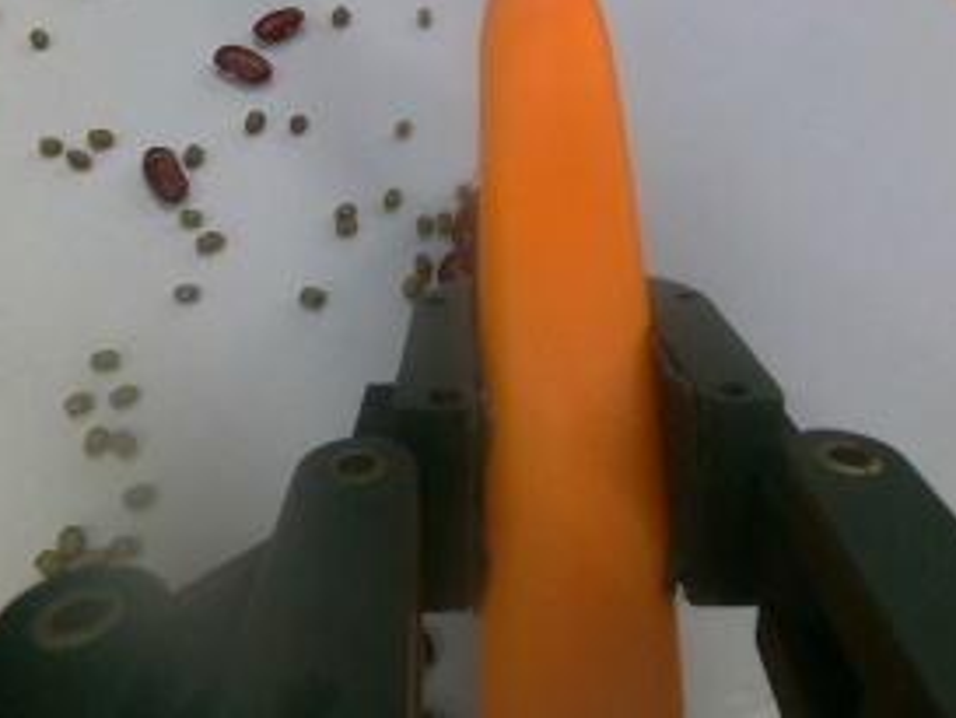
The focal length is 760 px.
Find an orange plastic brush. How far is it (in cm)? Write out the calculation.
Location: (562, 313)
Edge pixels: (481, 297), (646, 297)
Size in pixels = 646 - 481 = 165 px
Physical size ≈ 1.9 cm
Depth = focal length × physical size / size in pixels = 760 × 1.9 / 165 = 8.8 cm
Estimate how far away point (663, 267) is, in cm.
18.7
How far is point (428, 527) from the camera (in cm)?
7.6
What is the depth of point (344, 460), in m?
0.072
